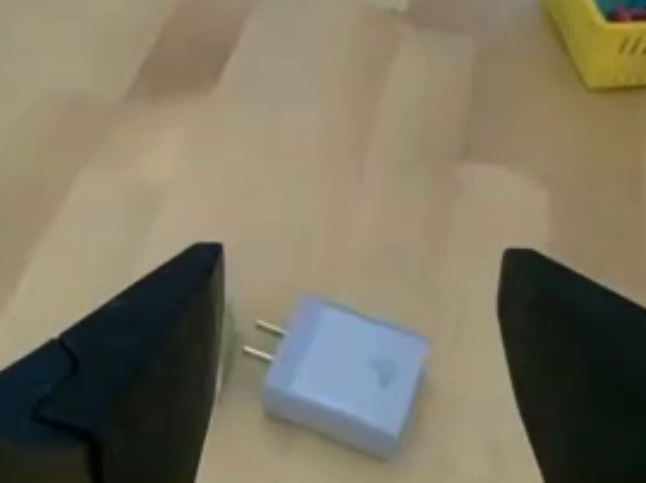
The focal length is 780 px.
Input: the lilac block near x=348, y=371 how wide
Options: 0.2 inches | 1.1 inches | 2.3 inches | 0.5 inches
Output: 2.3 inches
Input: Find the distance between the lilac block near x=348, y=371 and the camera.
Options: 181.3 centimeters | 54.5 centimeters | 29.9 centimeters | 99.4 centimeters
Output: 29.9 centimeters
